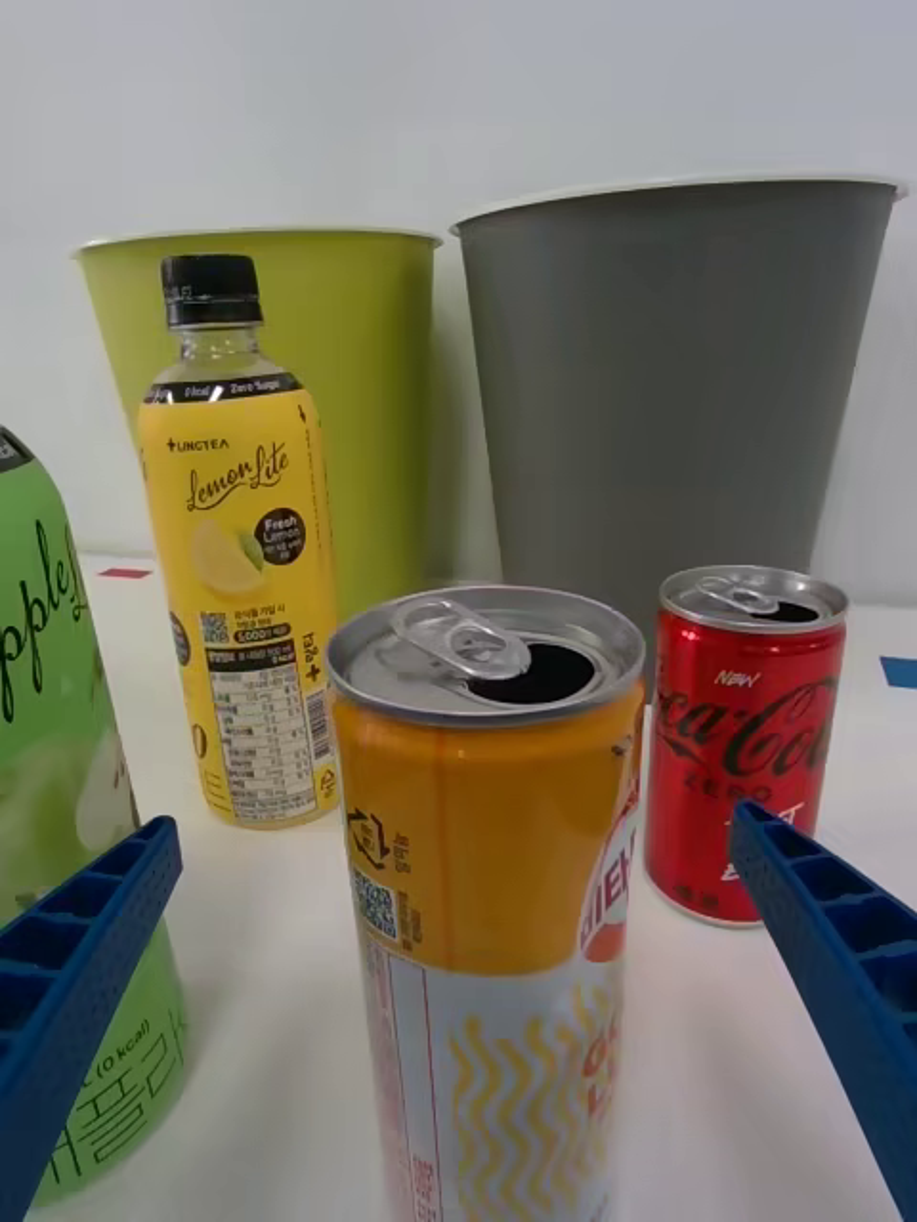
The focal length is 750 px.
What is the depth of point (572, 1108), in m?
0.133
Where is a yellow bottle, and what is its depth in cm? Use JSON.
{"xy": [234, 472], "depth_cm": 24.4}
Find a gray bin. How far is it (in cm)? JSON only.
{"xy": [635, 388], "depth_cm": 31.4}
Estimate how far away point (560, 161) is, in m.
0.453
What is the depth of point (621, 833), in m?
0.124
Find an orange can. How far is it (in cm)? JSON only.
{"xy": [491, 778], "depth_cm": 10.4}
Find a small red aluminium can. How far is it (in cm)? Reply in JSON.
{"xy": [744, 680], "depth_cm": 20.5}
